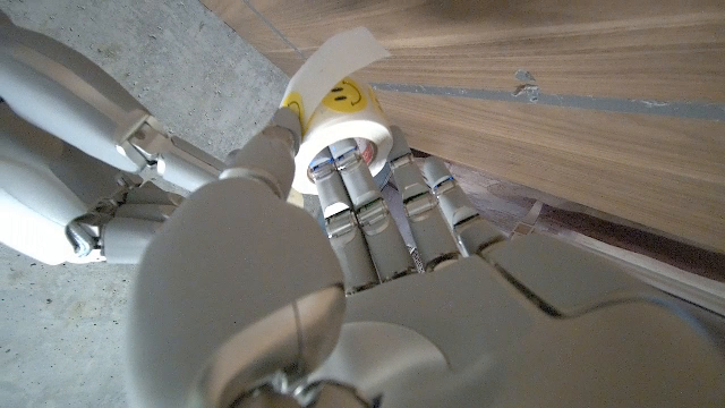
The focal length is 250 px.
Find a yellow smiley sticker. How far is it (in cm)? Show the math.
Position in the image: (343, 100)
Edge pixels: (333, 88), (359, 110)
Size in the image = sqrt((359 - 333)^2 + (110 - 88)^2) = 34 px
True size: about 2.0 cm
Distance from the camera = focal length * true size / size in the image = 250 * 2.0 / 34 = 14.7 cm
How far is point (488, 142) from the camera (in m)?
0.394
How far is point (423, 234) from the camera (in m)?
0.119
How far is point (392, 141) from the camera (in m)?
0.150
